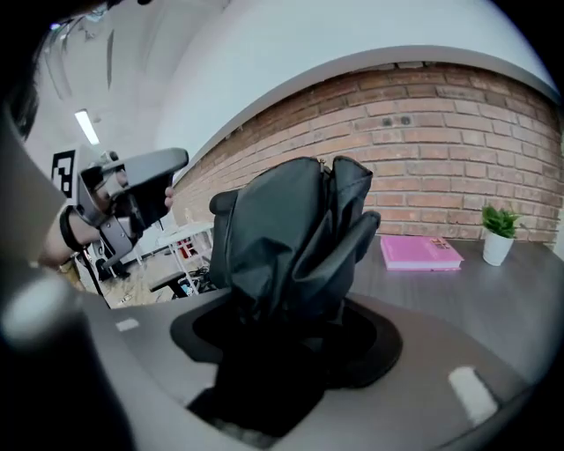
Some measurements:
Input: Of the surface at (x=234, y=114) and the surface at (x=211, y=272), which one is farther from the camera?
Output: surface at (x=211, y=272)
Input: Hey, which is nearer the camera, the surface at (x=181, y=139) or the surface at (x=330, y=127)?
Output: surface at (x=330, y=127)
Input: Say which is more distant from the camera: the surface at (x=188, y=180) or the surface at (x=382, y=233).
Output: surface at (x=188, y=180)
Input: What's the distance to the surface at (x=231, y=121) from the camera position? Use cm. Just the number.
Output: 61.4
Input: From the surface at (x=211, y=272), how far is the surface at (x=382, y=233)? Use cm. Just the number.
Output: 103.4
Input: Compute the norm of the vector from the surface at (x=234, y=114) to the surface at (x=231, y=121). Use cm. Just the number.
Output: 6.6
